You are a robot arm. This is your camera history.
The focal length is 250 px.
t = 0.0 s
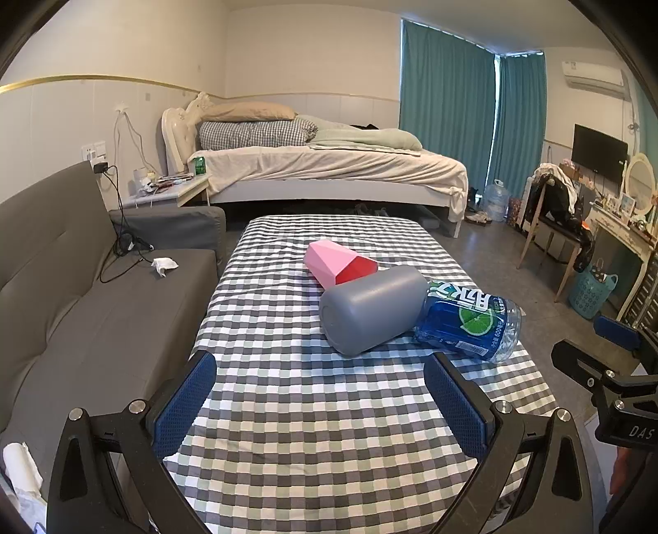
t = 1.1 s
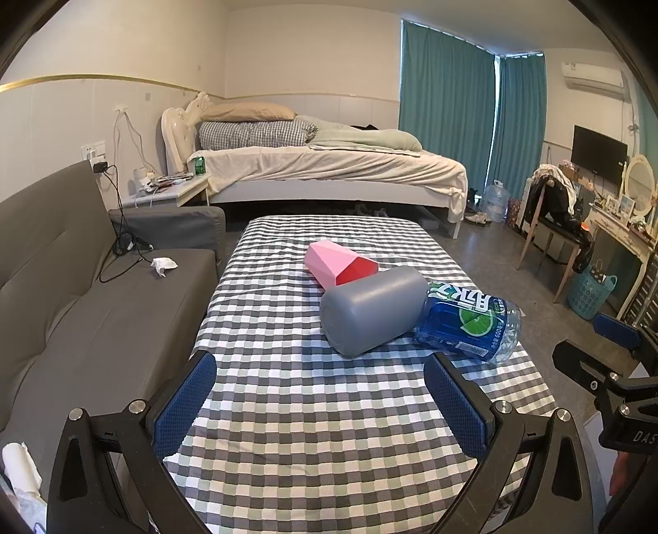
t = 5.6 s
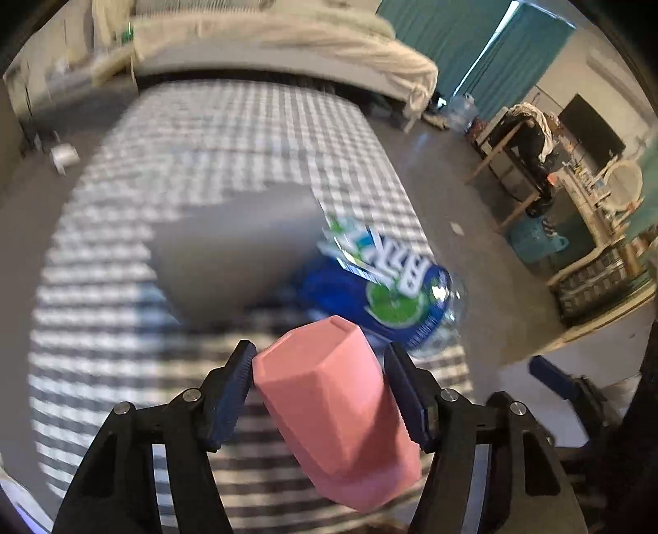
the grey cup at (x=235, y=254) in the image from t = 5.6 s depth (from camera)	12.9 centimeters
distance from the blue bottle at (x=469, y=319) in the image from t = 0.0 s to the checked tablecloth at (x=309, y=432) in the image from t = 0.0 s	17.7 centimeters
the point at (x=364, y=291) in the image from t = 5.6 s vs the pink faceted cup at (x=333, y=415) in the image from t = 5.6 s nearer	the pink faceted cup at (x=333, y=415) in the image from t = 5.6 s
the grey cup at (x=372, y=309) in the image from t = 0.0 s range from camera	21.7 centimeters
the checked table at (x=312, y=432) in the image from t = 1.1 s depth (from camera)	17.7 centimeters
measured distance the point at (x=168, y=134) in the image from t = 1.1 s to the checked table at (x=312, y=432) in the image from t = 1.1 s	174.9 centimeters
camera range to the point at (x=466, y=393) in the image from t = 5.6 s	19.6 centimeters
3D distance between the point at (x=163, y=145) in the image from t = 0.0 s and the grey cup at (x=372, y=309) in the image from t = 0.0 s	180.0 centimeters
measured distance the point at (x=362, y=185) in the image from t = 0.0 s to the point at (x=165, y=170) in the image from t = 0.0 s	135.8 centimeters
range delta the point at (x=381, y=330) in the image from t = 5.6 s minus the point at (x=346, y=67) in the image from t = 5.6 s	-89.9 centimeters
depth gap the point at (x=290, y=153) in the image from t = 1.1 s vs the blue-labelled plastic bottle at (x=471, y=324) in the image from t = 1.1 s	123.3 centimeters
